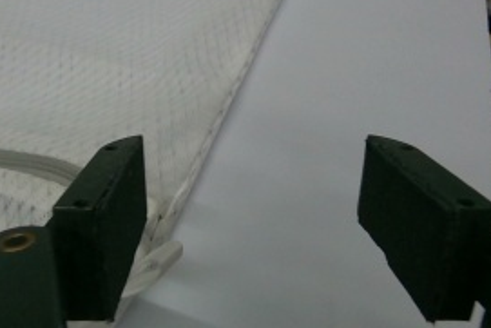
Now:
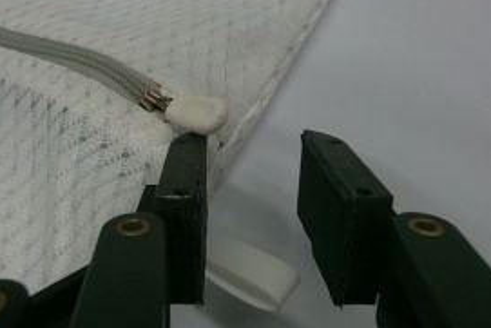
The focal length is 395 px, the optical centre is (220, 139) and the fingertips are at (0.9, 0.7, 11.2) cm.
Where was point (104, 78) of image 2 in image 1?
[61, 180]
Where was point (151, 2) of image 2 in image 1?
[95, 108]
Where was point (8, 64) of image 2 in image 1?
out of view
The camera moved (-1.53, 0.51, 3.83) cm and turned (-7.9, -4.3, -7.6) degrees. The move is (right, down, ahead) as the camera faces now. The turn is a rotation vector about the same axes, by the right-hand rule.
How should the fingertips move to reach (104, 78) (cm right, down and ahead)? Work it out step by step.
In image 1: (61, 180)
Lens distortion: small
With the camera's turn undone = (61, 180) rotated by (7.9, 4.3, 7.6) degrees = (94, 106)
Shift in y = 106 − 78 = 28 px
Pixels from centre = 106 − 139 = -33 px
Depth = (focal length × move down − pixels from centre × move ahead) ÷ shift = (395 × 0.51 − (-33) × 3.83) ÷ 28 = (201.45 − (-126.39)) ÷ 28 = 327.84 ÷ 28 = 11.7 cm
Right of the camera = (x − centre x) × depth ÷ focal length = (104 − 220) × 11.7 ÷ 395 = -3.4 cm
Down from the camera = (y − centre y) × depth ÷ focal length = (78 − 139) × 11.7 ÷ 395 = -1.8 cm
Offset = (right, down, depth) − fingertips = (-3.4, -1.8, 11.7) − (0.9, 0.7, 11.2) = (-4.3, -2.5, 0.5) cm
Between the fingers? no
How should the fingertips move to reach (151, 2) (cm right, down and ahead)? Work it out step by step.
In image 1: (95, 108)
Lens distortion: small
With the camera's turn undone = (95, 108) rotated by (7.9, 4.3, 7.6) degrees = (133, 39)
Shift in y = 39 − 2 = 37 px
Pixels from centre = 39 − 139 = -100 px
Depth = (focal length × move down − pixels from centre × move ahead) ÷ shift = (395 × 0.51 − (-100) × 3.83) ÷ 37 = (201.45 − (-383)) ÷ 37 = 584.45 ÷ 37 = 15.8 cm
Right of the camera = (x − centre x) × depth ÷ focal length = (151 − 220) × 15.8 ÷ 395 = -2.8 cm
Down from the camera = (y − centre y) × depth ÷ focal length = (2 − 139) × 15.8 ÷ 395 = -5.5 cm
Offset = (right, down, depth) − fingertips = (-2.8, -5.5, 15.8) − (0.9, 0.7, 11.2) = (-3.7, -6.2, 4.6) cm
Between the fingers? no
